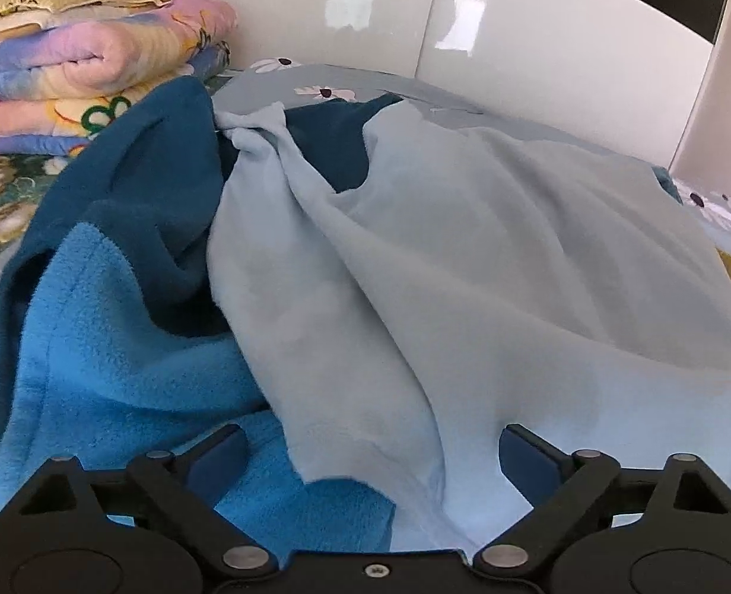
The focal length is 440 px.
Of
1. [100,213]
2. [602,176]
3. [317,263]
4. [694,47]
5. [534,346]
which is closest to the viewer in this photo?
[100,213]

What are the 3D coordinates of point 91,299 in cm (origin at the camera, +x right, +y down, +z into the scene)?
(-9.2, 0.0, 12.9)

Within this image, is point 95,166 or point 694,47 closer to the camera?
point 95,166

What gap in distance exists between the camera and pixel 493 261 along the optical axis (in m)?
0.22

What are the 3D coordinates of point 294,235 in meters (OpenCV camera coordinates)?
(-0.039, -0.034, 0.242)

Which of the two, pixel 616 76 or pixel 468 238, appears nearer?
pixel 468 238

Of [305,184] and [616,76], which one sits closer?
[305,184]

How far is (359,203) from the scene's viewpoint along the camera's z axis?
0.26 m

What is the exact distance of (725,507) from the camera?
0.06 meters

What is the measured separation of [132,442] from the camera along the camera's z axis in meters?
0.14

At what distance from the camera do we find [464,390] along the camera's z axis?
0.549ft

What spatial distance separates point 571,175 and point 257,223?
201 mm

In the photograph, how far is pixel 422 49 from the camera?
1208 mm

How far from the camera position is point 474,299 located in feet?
0.61

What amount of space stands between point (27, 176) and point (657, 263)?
0.70m

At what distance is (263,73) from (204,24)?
0.590 feet

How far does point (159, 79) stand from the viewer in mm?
610

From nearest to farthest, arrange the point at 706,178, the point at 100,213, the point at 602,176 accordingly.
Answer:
1. the point at 100,213
2. the point at 602,176
3. the point at 706,178

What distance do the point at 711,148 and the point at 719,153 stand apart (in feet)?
0.32

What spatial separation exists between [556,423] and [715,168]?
3.12 metres

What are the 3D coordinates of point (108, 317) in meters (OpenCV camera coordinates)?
(-0.087, 0.006, 0.133)

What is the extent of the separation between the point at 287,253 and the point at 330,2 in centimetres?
124.4

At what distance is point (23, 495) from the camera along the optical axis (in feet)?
0.21
